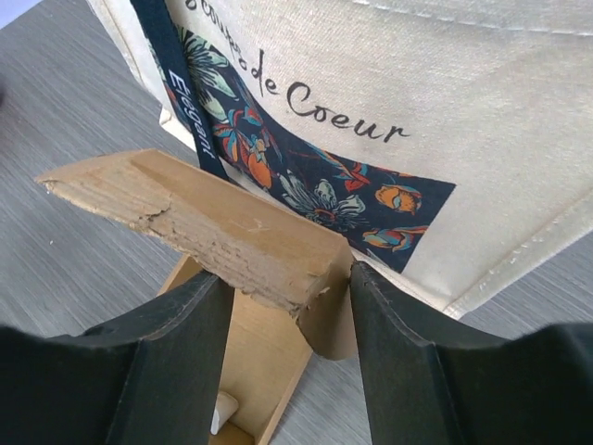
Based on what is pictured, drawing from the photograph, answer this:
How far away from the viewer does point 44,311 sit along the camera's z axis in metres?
0.32

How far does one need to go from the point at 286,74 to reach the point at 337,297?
9.3cm

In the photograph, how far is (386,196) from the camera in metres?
0.19

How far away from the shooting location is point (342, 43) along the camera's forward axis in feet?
0.39

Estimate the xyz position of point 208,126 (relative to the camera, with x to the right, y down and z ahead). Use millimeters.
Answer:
(-68, -72, 274)

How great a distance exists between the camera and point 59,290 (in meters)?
0.32

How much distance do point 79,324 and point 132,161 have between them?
0.24 meters

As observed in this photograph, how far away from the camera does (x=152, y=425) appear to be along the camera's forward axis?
0.234 ft

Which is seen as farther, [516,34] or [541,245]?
[541,245]

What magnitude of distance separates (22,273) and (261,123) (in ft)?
0.92

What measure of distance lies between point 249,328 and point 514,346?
279 mm

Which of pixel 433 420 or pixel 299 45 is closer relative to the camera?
pixel 433 420

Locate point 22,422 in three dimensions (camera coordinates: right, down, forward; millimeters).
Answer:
(-30, 22, 40)

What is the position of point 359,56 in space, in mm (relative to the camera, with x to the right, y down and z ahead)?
(20, -55, 120)

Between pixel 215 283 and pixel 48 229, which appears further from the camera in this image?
pixel 48 229

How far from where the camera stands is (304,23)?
0.404 ft

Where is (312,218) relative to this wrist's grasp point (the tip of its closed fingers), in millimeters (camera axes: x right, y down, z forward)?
(14, -21, 119)

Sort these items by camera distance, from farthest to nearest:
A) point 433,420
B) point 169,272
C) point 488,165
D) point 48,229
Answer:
point 48,229
point 169,272
point 488,165
point 433,420

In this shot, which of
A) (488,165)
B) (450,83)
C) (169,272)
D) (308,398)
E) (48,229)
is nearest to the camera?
(450,83)

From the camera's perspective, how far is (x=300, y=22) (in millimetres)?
124

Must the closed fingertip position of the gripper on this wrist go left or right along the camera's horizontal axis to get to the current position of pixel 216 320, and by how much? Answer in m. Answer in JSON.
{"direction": "left", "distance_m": 0.023}

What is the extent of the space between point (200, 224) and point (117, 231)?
0.25 m

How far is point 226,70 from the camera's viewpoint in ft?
0.71

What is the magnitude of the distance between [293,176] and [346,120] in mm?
85

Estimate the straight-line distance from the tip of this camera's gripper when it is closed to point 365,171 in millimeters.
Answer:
63

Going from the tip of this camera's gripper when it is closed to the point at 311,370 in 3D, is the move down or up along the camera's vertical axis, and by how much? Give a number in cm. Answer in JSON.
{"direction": "down", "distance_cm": 10.0}

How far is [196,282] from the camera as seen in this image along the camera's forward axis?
111 millimetres
